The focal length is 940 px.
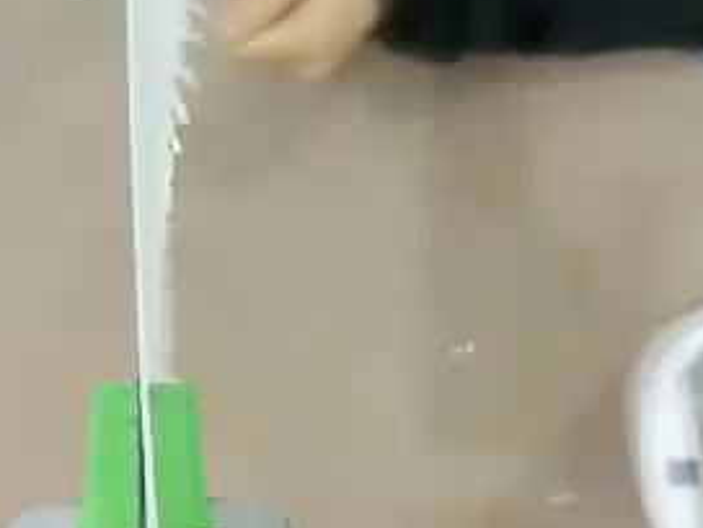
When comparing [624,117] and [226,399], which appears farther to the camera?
[226,399]

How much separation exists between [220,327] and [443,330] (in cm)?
14.2

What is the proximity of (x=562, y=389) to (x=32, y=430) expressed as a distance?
35.9 cm

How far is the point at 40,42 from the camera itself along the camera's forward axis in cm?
63.6

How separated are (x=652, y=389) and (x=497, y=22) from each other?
222 millimetres

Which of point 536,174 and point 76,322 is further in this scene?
point 76,322

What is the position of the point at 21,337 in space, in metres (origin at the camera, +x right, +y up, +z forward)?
(-0.230, -0.053, 0.631)

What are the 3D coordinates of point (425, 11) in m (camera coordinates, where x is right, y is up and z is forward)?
(0.042, 0.137, 0.503)

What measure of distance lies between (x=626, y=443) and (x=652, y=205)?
0.459ft

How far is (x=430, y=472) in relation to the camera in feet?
1.851

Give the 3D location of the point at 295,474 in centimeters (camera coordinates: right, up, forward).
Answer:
(-3.3, -13.3, 58.3)

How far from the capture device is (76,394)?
2.033ft

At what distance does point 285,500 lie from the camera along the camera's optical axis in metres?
0.584

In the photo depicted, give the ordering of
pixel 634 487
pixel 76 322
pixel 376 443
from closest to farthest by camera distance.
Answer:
pixel 634 487 → pixel 376 443 → pixel 76 322

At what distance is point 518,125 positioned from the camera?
55.8 centimetres

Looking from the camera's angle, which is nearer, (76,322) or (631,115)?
(631,115)

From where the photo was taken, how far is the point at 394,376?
0.571m

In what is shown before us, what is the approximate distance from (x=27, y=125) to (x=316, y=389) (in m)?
0.277

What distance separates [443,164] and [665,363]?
8.20 inches

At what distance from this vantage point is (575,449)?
0.545 metres

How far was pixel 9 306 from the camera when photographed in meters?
0.634

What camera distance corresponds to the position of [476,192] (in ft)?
1.848

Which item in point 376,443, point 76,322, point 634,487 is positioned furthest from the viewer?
point 76,322
